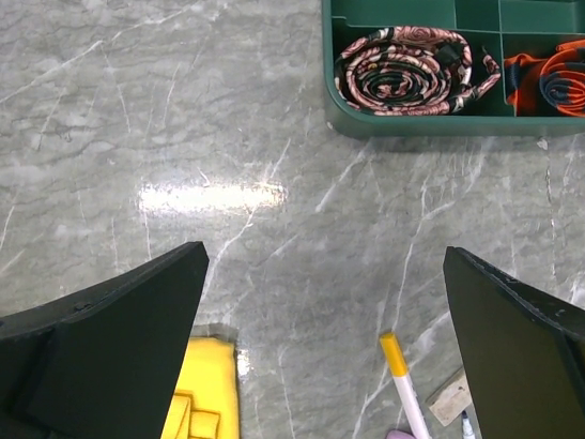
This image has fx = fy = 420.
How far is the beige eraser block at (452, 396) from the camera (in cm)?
31.2
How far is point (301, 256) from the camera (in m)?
0.313
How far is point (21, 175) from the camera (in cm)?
28.7
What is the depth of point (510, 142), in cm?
34.3
